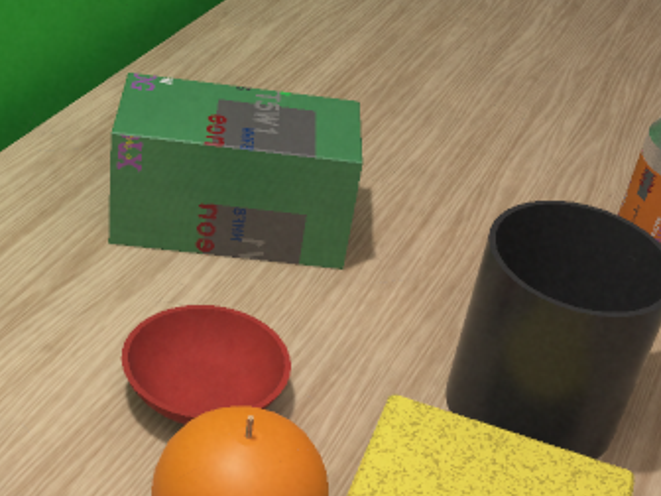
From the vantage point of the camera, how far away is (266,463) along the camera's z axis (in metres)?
0.424

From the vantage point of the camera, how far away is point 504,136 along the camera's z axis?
2.573ft

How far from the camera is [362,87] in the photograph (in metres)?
0.812

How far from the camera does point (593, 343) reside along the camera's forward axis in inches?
19.06

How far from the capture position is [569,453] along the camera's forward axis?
1.623ft

